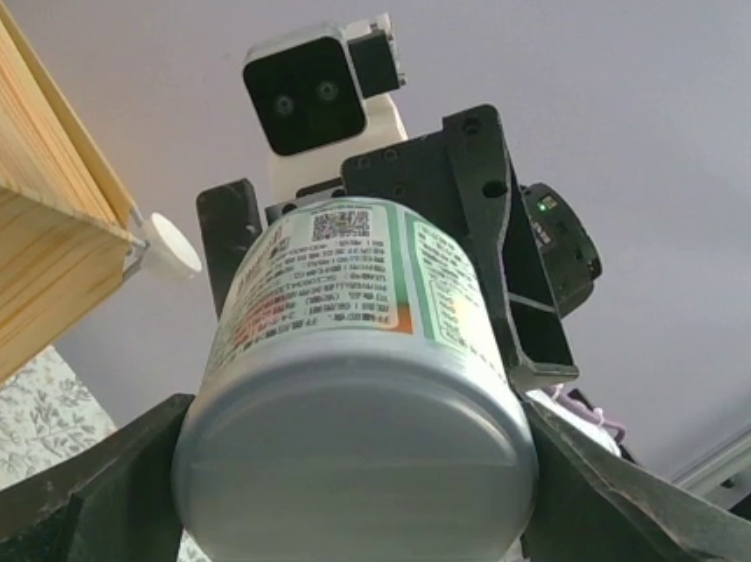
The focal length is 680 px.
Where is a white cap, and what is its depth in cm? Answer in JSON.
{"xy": [170, 256], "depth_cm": 32.1}
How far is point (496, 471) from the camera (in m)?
0.117
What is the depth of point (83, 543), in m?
0.091
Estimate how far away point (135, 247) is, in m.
0.314
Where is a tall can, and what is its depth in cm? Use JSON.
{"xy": [356, 473], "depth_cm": 11.8}
